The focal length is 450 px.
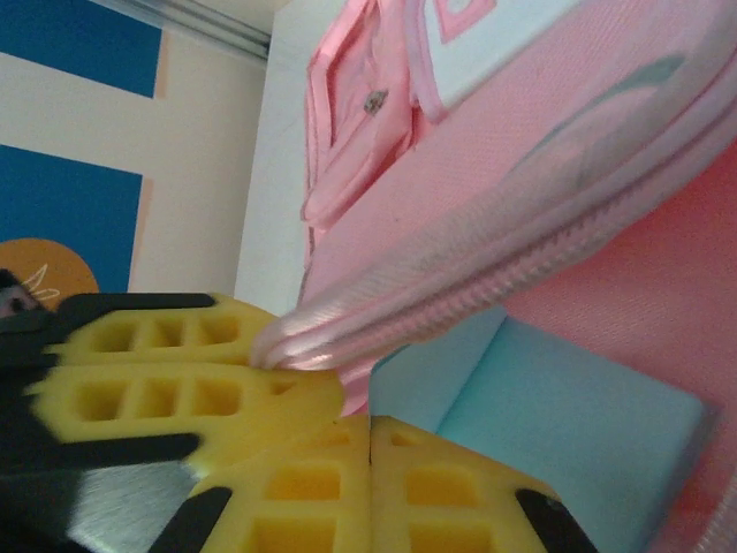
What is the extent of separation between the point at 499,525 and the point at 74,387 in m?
0.089

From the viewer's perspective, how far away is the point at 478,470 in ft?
0.227

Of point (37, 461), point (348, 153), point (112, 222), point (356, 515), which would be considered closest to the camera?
point (356, 515)

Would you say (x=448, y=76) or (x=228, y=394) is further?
(x=448, y=76)

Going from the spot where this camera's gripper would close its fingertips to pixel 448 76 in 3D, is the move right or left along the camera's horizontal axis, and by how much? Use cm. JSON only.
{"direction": "right", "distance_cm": 3.4}

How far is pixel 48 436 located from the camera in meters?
0.087

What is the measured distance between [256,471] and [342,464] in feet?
0.043

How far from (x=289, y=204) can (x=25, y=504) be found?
0.465 m

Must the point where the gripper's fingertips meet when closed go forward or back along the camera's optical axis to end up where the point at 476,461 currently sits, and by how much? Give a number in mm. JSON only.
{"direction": "back", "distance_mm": 22}

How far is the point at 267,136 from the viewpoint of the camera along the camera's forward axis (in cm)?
60.6

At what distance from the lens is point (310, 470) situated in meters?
0.072

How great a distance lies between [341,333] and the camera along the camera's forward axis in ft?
0.303

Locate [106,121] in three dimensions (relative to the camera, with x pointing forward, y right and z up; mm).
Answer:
(600, -348, 207)

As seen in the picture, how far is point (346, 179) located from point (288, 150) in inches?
13.21

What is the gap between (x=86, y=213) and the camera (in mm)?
595

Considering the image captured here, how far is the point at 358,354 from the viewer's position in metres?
0.095

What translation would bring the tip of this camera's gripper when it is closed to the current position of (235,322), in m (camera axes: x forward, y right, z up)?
(0.027, -0.036, 0.022)

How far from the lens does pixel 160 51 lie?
632 millimetres

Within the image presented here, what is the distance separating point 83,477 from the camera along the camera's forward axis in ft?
0.270

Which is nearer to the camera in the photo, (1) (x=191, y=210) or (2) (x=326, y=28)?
(2) (x=326, y=28)

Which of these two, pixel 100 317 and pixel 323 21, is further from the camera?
pixel 323 21

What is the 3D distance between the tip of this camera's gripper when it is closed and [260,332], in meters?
0.036

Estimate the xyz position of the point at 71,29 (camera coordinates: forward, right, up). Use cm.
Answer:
(57.2, -37.6, 31.5)

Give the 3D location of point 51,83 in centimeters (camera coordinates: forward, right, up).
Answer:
(56.3, -39.6, 24.3)

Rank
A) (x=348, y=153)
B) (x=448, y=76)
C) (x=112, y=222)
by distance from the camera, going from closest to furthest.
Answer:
1. (x=448, y=76)
2. (x=348, y=153)
3. (x=112, y=222)

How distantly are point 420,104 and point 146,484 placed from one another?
0.180m

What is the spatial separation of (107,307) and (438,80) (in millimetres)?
159
